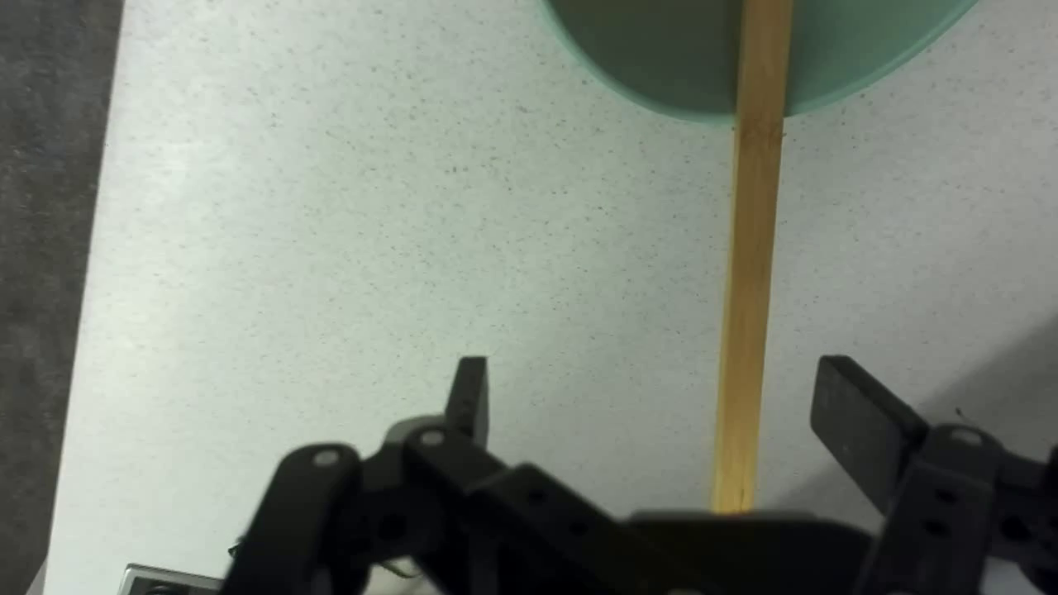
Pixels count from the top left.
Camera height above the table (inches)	12
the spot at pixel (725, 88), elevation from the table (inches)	3
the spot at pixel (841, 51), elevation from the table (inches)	3
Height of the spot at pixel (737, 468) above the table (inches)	7
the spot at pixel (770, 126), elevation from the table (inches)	4
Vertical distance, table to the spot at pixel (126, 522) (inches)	0
